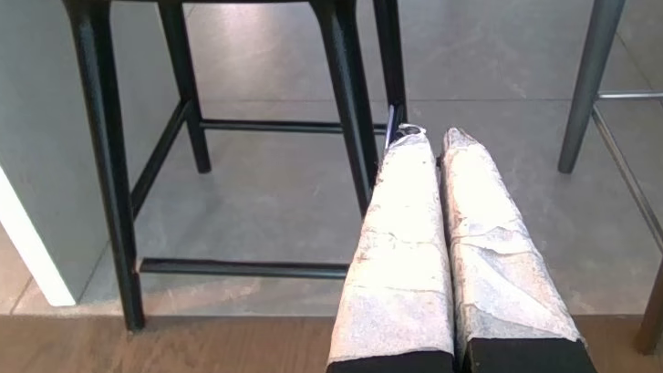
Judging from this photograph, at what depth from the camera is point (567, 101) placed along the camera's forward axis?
1.343 metres

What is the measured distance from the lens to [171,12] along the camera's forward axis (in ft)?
3.149

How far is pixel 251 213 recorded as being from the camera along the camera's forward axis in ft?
3.705

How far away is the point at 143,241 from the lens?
1.088 m

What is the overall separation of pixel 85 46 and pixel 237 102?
0.757 meters

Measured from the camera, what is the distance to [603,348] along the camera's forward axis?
85.6 centimetres

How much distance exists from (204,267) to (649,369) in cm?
65.8

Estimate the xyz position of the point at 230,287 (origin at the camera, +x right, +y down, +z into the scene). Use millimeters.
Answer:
(-164, 168, 999)

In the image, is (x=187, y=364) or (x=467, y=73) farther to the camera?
(x=467, y=73)

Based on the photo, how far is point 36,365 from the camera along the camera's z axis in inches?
36.04

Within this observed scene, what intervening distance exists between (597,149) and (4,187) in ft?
3.515

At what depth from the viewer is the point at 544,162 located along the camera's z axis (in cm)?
118.3

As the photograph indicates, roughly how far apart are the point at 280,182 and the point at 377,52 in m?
0.570

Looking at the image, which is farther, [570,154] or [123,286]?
[570,154]

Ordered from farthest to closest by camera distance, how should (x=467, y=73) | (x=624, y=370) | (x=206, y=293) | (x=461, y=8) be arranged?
(x=461, y=8) > (x=467, y=73) > (x=206, y=293) > (x=624, y=370)

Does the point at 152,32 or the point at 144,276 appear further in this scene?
the point at 152,32

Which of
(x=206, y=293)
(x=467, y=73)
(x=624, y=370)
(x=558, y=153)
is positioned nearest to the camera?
(x=624, y=370)

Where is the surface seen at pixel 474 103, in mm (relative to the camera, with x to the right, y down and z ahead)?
(338, -194, 1361)

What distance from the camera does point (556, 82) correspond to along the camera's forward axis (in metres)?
1.413

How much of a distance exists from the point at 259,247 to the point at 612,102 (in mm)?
883

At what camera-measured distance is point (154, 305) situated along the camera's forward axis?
3.216ft

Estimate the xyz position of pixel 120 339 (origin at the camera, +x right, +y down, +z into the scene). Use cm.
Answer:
(-32.0, 23.5, 93.8)

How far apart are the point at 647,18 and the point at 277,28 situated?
1069 mm
